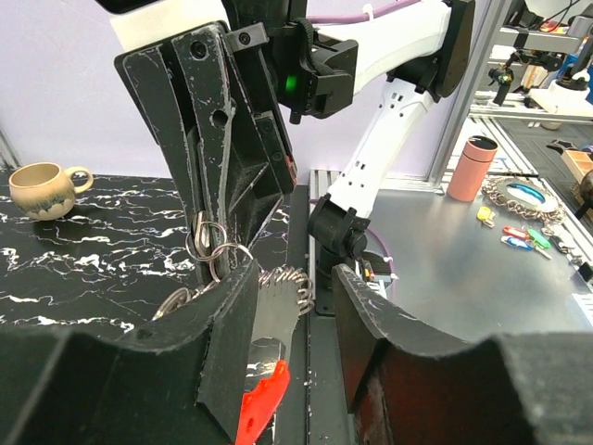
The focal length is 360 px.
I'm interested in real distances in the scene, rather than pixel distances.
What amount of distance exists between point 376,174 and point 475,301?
0.959ft

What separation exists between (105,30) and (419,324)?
0.804 m

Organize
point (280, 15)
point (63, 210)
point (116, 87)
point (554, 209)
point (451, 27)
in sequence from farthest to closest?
point (554, 209)
point (116, 87)
point (63, 210)
point (451, 27)
point (280, 15)

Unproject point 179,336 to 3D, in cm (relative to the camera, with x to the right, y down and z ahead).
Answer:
(-2.4, 2.2, 7.3)

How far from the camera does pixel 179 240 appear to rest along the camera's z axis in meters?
0.682

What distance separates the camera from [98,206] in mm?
743

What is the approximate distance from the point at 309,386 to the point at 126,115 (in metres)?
0.668

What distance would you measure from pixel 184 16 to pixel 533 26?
943 mm

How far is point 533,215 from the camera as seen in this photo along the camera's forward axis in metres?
0.777

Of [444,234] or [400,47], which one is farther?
[444,234]

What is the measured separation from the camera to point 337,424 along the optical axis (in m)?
0.453

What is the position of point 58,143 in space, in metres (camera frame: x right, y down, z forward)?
(-0.558, -0.193, 0.835)

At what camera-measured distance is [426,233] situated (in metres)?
0.731

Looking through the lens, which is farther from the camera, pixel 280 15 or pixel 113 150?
pixel 113 150

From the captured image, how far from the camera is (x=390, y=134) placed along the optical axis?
0.497 m

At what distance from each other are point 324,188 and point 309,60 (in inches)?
21.62

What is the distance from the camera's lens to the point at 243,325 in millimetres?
115

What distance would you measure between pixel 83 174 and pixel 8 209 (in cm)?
16.2

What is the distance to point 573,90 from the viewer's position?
3.790 feet

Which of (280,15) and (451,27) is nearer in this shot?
(280,15)

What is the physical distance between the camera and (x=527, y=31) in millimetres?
736

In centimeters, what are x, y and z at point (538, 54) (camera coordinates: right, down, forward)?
(74.7, -53.2, 110.8)

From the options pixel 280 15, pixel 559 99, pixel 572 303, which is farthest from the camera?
pixel 559 99
